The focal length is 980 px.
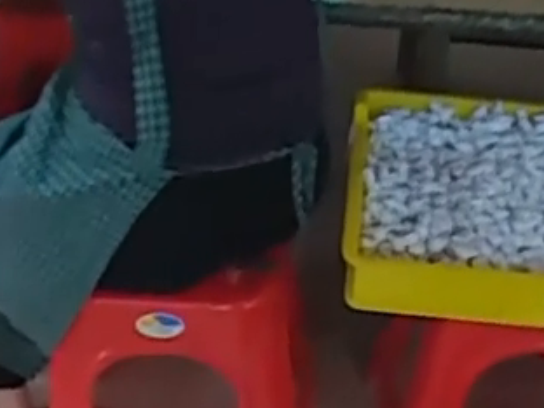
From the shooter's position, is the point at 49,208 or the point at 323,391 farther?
the point at 323,391

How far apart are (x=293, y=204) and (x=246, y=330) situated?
0.586 feet

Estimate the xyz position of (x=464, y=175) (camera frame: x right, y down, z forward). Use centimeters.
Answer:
(26.1, -3.9, 131.1)

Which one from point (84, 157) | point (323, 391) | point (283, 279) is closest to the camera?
point (84, 157)

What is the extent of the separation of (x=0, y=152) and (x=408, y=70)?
2.588 ft

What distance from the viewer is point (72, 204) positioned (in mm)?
1130

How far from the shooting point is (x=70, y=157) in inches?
44.23

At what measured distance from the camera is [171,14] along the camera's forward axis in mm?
1151

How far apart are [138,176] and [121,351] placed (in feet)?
0.987

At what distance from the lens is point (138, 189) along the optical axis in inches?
43.60

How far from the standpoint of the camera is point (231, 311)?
4.101 feet

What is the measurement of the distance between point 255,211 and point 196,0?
10.55 inches

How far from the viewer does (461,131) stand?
4.559 ft

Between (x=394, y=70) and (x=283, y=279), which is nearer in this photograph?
(x=283, y=279)

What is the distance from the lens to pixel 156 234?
3.867 ft

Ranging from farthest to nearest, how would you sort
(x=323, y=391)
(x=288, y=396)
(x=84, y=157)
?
(x=323, y=391)
(x=288, y=396)
(x=84, y=157)

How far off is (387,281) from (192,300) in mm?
253

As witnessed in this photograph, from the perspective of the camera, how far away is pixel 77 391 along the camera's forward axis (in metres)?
1.436

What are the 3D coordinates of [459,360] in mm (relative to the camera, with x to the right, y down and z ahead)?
(249, 208, 1284)

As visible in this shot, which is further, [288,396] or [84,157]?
[288,396]

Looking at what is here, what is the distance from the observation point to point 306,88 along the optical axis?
1136mm

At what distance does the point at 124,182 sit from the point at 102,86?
0.108 m

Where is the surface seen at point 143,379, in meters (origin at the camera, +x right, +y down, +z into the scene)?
(-0.218, 0.299, 1.677)
